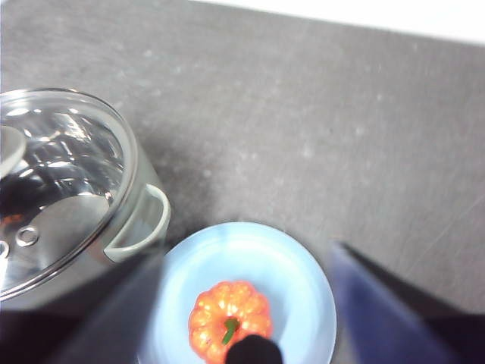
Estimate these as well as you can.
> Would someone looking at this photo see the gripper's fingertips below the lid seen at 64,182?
Yes.
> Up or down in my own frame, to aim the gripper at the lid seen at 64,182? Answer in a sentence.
For pointing at the lid seen at 64,182, the required vertical shift in the gripper's own frame is down.
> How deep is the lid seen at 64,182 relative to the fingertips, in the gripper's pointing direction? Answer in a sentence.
The approach depth from the fingertips to the lid seen at 64,182 is about 283mm.
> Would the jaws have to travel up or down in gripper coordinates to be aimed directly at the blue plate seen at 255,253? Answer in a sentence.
To aim directly at the blue plate seen at 255,253, the end effector must shift, in its own frame, down.
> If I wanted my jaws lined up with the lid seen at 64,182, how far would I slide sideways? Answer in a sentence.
Centering the tool tip on the lid seen at 64,182 calls for a sideways translation of 228mm to the left.
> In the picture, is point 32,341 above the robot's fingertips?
No.
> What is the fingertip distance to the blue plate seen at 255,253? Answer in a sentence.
From the end effector fingertips to the blue plate seen at 255,253 it is 267mm.
